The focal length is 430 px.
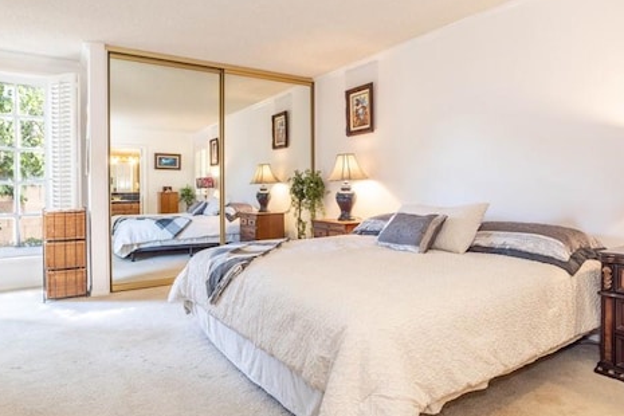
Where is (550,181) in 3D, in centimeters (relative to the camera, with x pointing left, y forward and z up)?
(-172, 295, 19)

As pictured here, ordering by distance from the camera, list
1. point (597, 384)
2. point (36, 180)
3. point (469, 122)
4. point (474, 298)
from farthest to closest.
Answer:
point (36, 180) → point (469, 122) → point (597, 384) → point (474, 298)

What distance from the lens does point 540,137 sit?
3009mm

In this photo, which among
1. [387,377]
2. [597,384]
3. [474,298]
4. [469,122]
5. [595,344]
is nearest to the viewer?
[387,377]

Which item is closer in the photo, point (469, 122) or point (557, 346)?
point (557, 346)

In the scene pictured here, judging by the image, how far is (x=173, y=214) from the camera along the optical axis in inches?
193

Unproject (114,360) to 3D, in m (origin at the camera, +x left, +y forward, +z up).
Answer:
(1.19, 2.76, -0.93)

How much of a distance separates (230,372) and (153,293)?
7.09 ft

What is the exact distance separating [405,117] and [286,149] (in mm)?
1739

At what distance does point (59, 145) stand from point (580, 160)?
5.05 meters

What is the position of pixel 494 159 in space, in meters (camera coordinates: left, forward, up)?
(-1.46, 3.32, 0.39)

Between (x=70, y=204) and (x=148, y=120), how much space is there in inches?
50.7

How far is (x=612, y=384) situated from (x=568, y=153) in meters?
1.48

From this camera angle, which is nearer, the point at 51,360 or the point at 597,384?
the point at 597,384

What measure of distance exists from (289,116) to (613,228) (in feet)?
12.5

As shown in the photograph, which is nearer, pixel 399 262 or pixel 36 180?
pixel 399 262

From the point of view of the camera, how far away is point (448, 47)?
144 inches

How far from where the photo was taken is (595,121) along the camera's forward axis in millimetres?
2690

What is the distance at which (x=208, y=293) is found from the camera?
8.72 feet

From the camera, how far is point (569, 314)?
2268mm

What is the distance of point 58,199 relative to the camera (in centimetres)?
491

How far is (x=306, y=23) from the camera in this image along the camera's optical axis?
3.65 m

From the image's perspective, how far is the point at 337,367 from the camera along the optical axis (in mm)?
1555
